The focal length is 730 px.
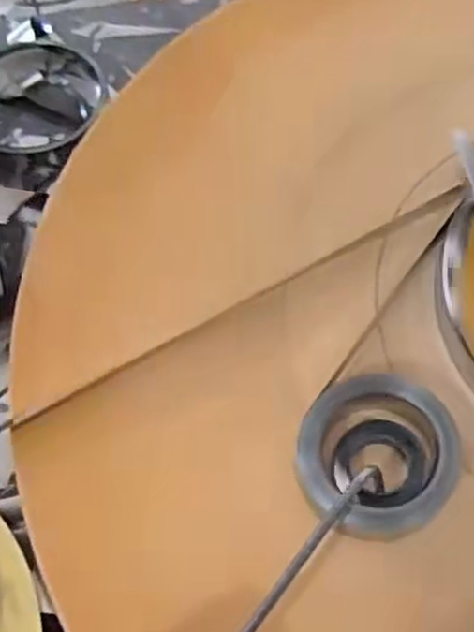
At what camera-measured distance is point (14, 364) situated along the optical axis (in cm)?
58.5

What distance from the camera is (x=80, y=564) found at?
0.509 m

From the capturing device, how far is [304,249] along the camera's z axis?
0.652 m

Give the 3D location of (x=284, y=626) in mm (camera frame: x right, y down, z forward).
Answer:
(32, 206, 467)

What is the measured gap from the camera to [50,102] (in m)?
0.815

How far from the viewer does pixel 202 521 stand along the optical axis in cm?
52.4

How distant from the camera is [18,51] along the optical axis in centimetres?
79.7

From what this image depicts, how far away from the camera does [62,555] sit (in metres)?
0.510

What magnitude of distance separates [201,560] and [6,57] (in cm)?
53.9

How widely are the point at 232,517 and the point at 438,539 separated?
14.8 cm

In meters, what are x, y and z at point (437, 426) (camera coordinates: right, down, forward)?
(0.141, 0.078, 0.489)

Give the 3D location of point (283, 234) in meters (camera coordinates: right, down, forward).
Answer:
(0.044, -0.071, 0.660)

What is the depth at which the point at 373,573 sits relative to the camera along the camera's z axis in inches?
18.91

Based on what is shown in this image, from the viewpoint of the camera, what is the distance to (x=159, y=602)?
0.496 m
